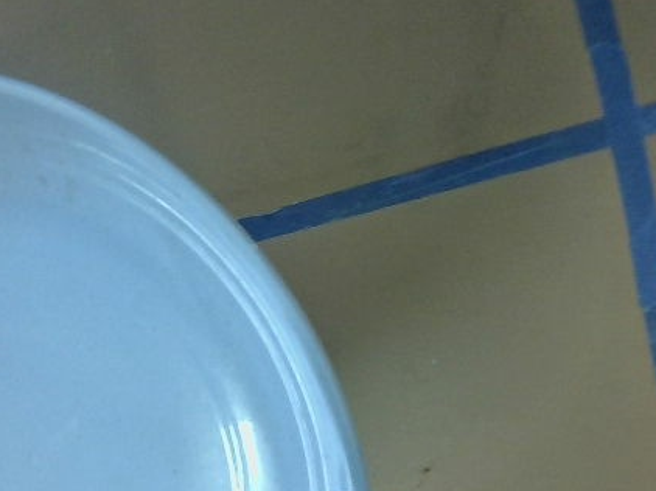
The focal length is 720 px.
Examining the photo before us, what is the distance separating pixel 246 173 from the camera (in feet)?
0.832

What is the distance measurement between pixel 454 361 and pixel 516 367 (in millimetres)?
22

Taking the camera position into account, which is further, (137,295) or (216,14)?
(216,14)

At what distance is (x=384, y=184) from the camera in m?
0.246

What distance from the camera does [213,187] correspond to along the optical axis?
0.257 meters

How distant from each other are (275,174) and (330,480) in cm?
11.6

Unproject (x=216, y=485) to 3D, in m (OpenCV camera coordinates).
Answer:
(-0.032, 0.070, 0.205)

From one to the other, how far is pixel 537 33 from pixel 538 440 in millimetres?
142

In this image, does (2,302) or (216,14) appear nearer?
(2,302)

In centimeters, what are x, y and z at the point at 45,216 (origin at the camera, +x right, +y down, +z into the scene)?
(-7.6, -0.8, 19.2)

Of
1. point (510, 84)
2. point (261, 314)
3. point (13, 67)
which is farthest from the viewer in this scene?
point (13, 67)

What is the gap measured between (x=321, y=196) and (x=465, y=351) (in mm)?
76

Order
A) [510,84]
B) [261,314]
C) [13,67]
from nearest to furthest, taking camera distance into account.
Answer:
[261,314] < [510,84] < [13,67]

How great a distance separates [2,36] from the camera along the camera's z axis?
0.255 metres

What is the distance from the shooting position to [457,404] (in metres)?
0.264

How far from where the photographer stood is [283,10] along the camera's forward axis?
0.237 m

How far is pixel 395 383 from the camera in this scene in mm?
266

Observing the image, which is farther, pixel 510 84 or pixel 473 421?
pixel 473 421

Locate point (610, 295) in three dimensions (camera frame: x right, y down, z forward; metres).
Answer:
(0.095, 0.017, 0.242)

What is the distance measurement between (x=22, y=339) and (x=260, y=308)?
0.230ft

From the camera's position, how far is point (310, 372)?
0.618ft

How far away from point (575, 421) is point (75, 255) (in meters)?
0.180

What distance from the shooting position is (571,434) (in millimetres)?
259
